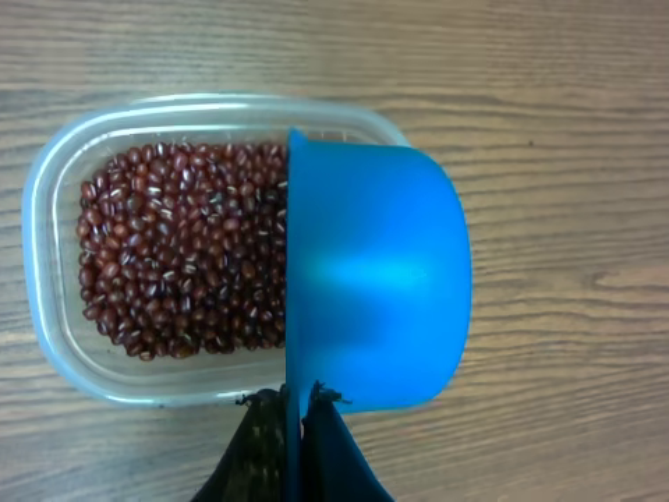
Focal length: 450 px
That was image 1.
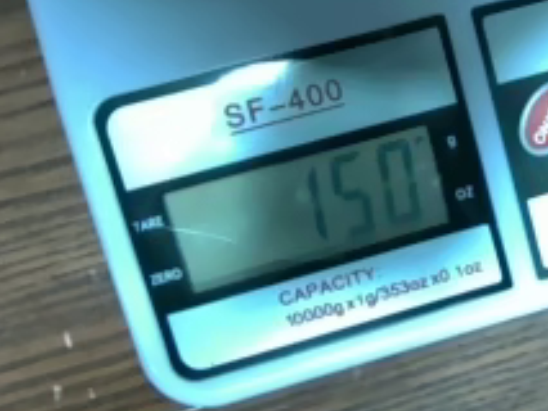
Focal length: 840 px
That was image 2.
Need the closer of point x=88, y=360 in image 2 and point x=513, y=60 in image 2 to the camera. point x=513, y=60 in image 2
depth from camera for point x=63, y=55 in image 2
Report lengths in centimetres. approx. 16.5cm
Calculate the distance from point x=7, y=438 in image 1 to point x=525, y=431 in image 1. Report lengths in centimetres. approx. 30.7cm
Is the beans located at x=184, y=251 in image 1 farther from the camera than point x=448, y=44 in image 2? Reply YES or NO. YES
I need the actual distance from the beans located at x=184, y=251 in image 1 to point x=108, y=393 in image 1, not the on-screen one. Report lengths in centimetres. approx. 6.5cm
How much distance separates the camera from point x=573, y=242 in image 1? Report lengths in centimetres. approx. 31.3cm
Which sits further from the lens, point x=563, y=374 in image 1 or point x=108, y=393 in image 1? point x=563, y=374 in image 1
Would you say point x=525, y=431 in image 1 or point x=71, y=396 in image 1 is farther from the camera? point x=525, y=431 in image 1
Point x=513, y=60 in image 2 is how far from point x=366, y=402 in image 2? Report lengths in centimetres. approx. 7.9cm
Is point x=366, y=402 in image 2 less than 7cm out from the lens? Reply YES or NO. NO
